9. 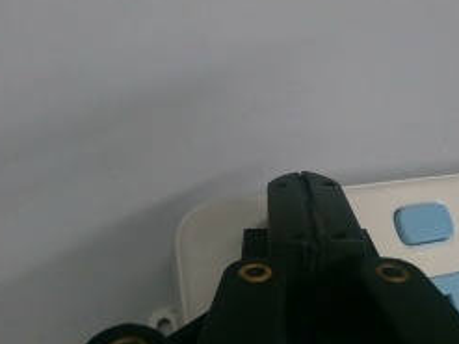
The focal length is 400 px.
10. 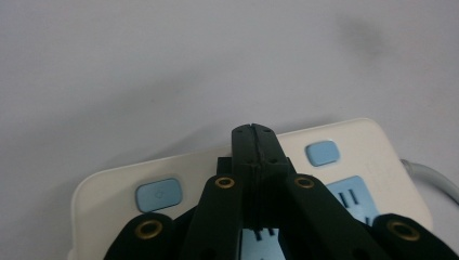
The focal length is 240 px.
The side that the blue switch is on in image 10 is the left.
